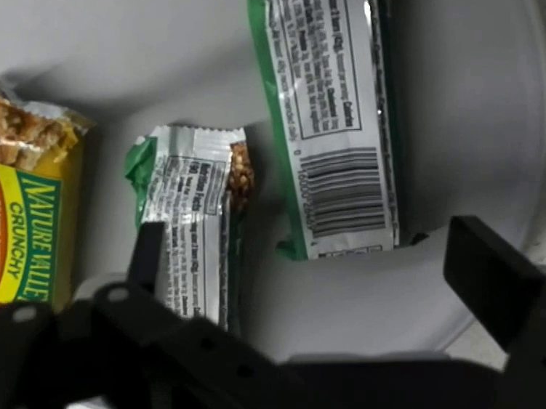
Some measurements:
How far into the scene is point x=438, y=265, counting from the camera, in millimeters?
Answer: It's 221 mm away.
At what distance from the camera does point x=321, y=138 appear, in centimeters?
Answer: 17.7 cm from the camera.
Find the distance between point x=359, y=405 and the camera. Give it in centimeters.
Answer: Somewhere near 8.8 cm.
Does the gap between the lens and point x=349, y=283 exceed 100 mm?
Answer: Yes.
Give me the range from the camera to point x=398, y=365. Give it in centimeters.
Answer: That's 9.7 cm.
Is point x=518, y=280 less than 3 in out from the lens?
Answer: No.
